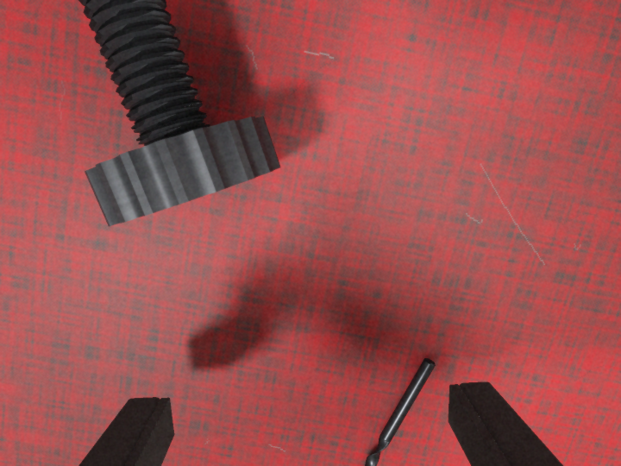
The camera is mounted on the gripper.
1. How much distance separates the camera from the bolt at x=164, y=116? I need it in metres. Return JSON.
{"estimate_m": 0.083}
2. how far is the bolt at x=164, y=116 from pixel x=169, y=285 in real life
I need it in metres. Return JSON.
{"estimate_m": 0.051}
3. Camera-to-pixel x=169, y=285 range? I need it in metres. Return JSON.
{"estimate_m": 0.115}
